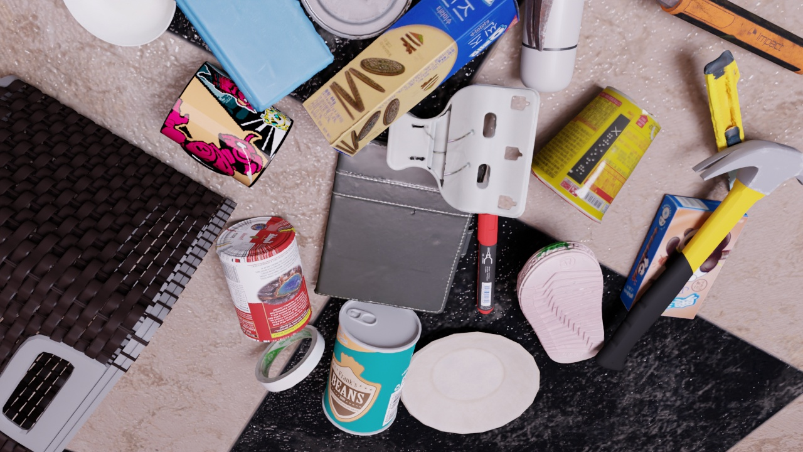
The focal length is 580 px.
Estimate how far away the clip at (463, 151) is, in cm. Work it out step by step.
Edge pixels: (386, 150), (534, 150)
Actual size across the line of sight ~ 15.0 cm
Size in the image = 534 - 386 = 148 px
Depth = focal length * actual size / size in the image = 580 * 15.0 / 148 = 58.8 cm
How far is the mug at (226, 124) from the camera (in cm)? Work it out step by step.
Edge pixels: (180, 94), (272, 158)
Actual size across the line of sight ~ 11.3 cm
Size in the image = sqrt((272 - 180)**2 + (158 - 94)**2) = 112 px
Depth = focal length * actual size / size in the image = 580 * 11.3 / 112 = 58.5 cm
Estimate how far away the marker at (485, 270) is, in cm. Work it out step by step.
Edge pixels: (487, 214), (487, 313)
Actual size across the line of sight ~ 11.9 cm
Size in the image = 313 - 214 = 99 px
Depth = focal length * actual size / size in the image = 580 * 11.9 / 99 = 69.7 cm
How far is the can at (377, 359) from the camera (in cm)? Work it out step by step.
Edge pixels: (383, 305), (357, 434)
Actual size across the line of sight ~ 16.5 cm
Size in the image = sqrt((383 - 357)**2 + (434 - 305)**2) = 132 px
Depth = focal length * actual size / size in the image = 580 * 16.5 / 132 = 72.5 cm
